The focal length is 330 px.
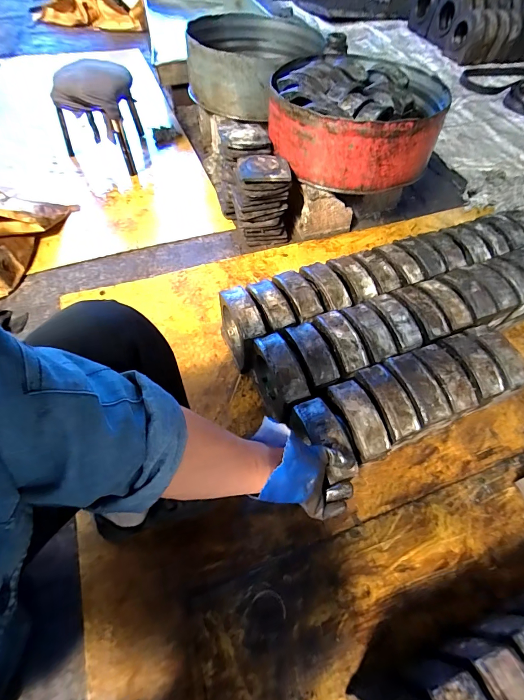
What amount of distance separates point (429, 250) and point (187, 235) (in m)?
0.81

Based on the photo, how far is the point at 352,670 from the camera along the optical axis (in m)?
0.58

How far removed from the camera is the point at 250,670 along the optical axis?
0.56 m

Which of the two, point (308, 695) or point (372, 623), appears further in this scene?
point (372, 623)

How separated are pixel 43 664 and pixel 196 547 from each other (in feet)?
0.98

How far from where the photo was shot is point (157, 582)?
0.64 metres

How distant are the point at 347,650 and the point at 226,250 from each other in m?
1.10

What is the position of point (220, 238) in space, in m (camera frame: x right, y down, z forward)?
(-0.151, -0.406, 1.205)

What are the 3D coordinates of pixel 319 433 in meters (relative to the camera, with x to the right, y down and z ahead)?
(0.109, 0.158, 0.626)

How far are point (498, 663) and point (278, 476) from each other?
0.41 m

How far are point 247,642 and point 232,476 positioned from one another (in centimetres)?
40.6

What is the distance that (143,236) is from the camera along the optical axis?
122.3cm

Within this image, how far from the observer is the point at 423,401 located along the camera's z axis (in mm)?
681

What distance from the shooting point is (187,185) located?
4.457 feet

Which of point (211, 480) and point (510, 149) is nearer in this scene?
point (211, 480)

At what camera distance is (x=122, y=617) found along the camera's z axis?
609 mm

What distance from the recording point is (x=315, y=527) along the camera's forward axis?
0.71 m

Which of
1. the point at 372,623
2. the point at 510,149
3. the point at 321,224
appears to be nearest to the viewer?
the point at 372,623

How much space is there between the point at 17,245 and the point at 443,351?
4.286ft

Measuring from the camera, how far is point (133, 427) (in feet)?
0.97

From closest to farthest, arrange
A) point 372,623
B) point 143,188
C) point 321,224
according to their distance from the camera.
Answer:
point 372,623, point 321,224, point 143,188

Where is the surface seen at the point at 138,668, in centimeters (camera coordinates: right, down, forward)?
(-21.2, 54.4, 56.6)

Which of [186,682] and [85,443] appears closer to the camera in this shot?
[85,443]
